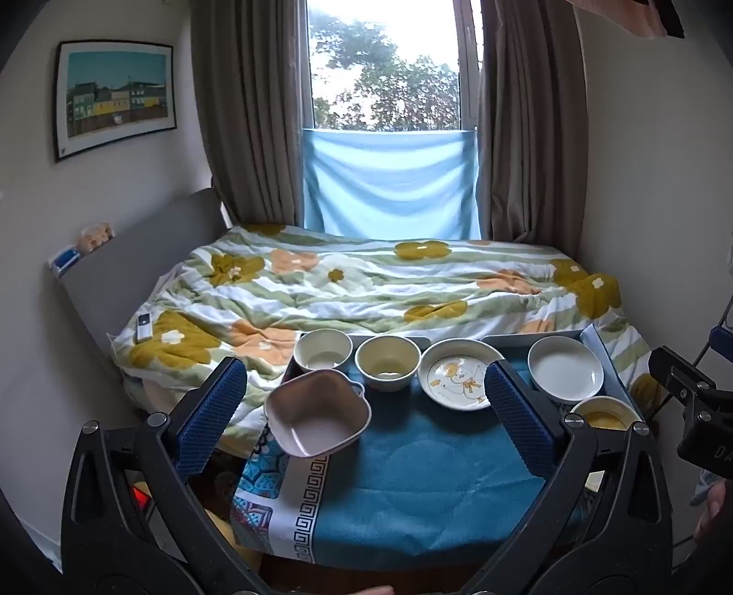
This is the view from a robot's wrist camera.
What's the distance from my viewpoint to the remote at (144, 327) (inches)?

Maybe 27.6 inches.

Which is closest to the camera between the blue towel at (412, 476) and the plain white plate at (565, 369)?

Closer: the blue towel

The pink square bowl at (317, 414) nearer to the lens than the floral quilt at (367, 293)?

Yes.

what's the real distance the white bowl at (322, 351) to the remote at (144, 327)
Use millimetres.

Estimated: 660 millimetres.

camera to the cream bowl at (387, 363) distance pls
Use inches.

Depth: 20.3 inches.

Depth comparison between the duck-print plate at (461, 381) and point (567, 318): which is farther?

It would be point (567, 318).

